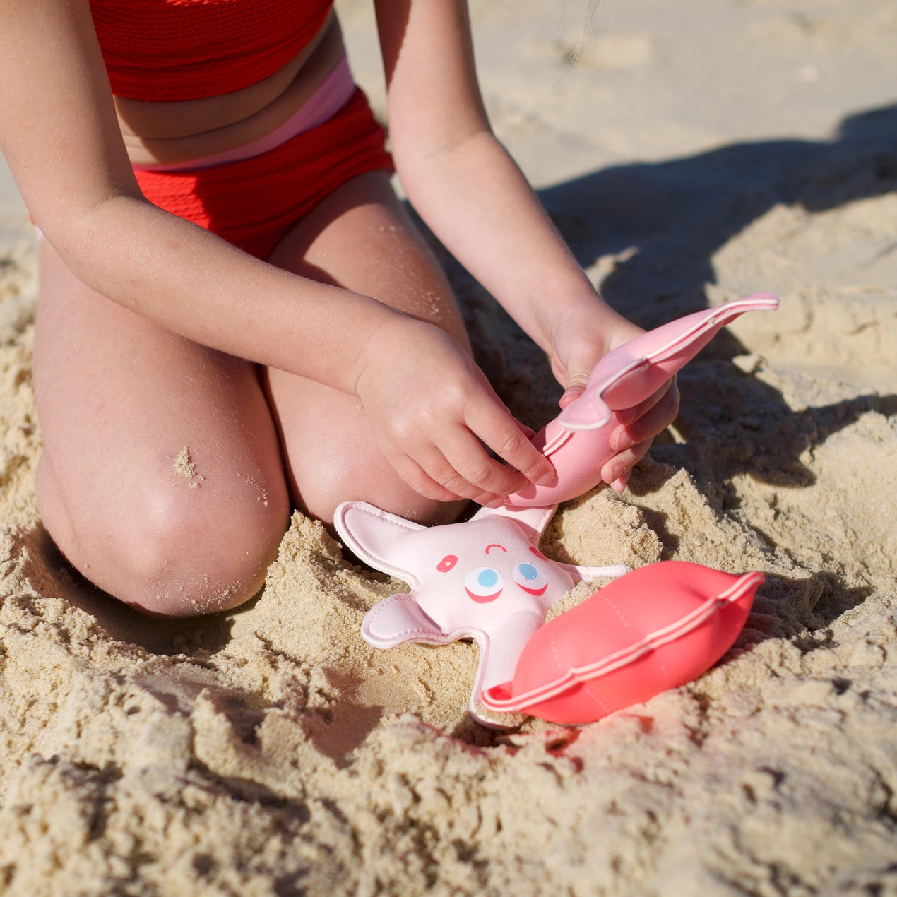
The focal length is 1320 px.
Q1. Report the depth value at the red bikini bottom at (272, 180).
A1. I'd say 92.2 centimetres.

